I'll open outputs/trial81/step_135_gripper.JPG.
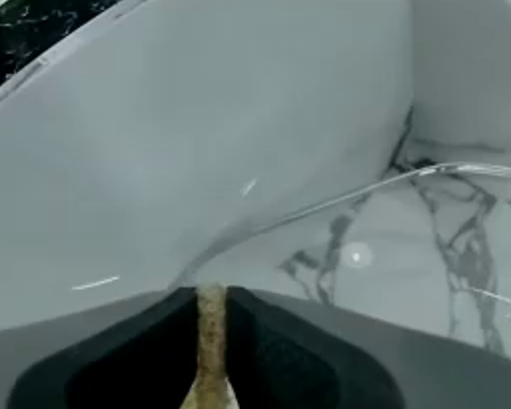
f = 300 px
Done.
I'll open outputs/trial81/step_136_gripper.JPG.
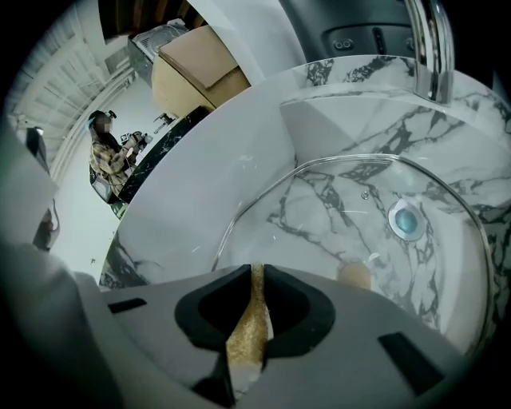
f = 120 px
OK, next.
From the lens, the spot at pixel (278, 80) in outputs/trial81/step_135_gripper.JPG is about 0.107 m away.
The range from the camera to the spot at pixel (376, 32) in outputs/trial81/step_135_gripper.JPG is 0.123 m.
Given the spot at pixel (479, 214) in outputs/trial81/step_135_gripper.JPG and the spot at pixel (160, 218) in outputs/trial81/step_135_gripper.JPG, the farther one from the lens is the spot at pixel (479, 214) in outputs/trial81/step_135_gripper.JPG.
